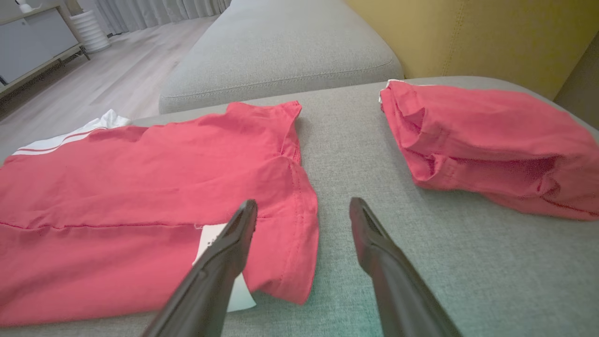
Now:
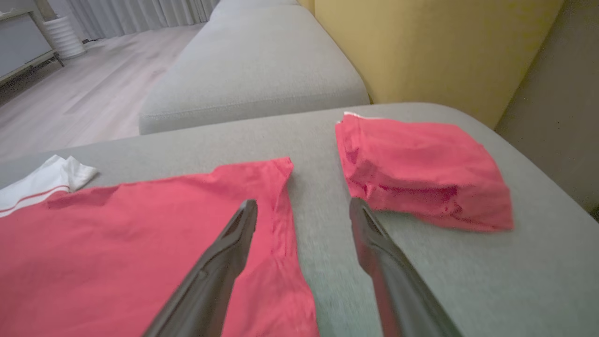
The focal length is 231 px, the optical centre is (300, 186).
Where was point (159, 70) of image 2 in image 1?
[180, 60]
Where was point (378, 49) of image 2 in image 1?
[417, 20]
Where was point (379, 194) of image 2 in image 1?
[450, 168]
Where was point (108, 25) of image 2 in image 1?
[131, 19]
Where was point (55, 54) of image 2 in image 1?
[81, 48]
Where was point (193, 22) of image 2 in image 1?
[213, 13]
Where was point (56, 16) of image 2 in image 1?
[82, 10]
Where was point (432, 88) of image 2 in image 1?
[481, 61]
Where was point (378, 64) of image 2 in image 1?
[416, 37]
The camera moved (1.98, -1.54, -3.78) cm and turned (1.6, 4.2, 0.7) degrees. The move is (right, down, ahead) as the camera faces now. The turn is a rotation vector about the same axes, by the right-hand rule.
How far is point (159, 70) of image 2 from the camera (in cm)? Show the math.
Match in image 1: (180, 60)
Lens distortion: small
Without the rotation = (180, 60) rotated by (-1.6, -4.2, -0.7) degrees = (158, 65)
Disparity in y = 65 - 70 = -5 px, too small to triangulate
Depth by eye ~ 172.8 cm
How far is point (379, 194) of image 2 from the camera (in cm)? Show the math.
Match in image 1: (450, 168)
Lens distortion: small
Without the rotation = (450, 168) rotated by (-1.6, -4.2, -0.7) degrees = (427, 173)
Disparity in x = 427 - 379 = 48 px
Pixels from centre = 427 - 300 = 127 px
Depth = (focal length * move right - pixels from centre * move ahead) / disparity = (231 * 1.98 - 127 * (-3.78)) / 48 = (457.38 - (-480.06)) / 48 = 937.44 / 48 = 19.5 cm
